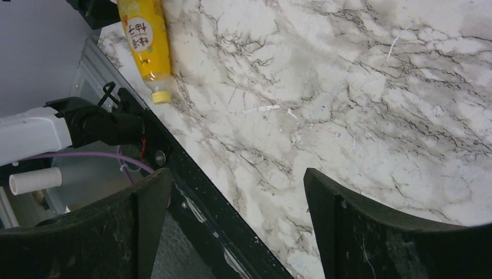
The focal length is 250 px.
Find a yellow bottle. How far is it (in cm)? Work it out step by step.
Pixel: (140, 11)
Endpoints: (132, 53), (168, 45)
Span in the image = sqrt((168 - 132)^2 + (53 - 45)^2) = 37 px
Real span: about 6.0 cm
Depth = focal length * real span / span in the image = 250 * 6.0 / 37 = 40.5 cm
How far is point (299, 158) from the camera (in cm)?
33.4
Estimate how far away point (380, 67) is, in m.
0.273
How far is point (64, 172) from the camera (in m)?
0.738
